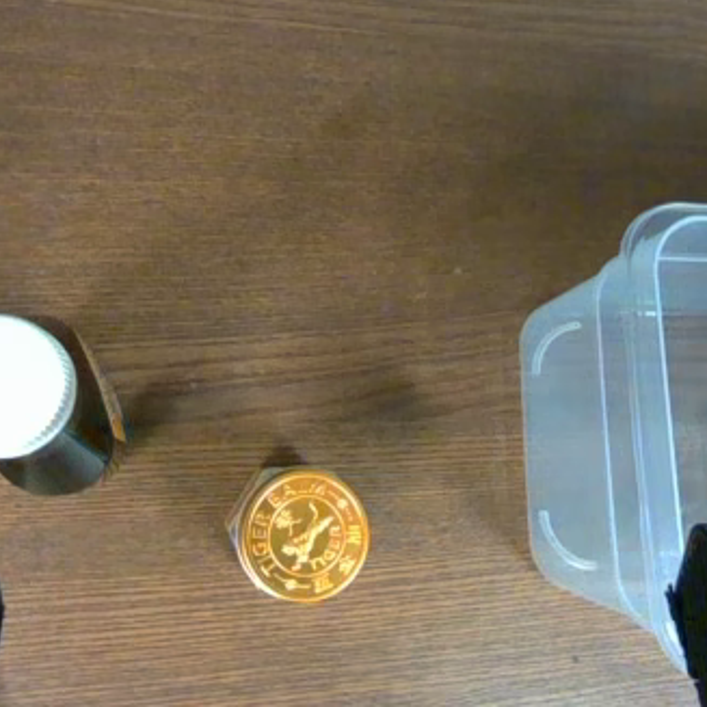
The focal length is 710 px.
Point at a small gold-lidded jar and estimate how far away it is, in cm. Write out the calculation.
Pixel: (295, 524)
Edges: (230, 535), (368, 535)
Span in the image = 368 - 230 = 138 px
Actual span ~ 4.2 cm
Distance = focal length * actual span / span in the image = 710 * 4.2 / 138 = 21.6 cm
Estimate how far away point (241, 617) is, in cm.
25.0
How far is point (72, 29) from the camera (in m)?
0.284
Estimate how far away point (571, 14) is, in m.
0.338
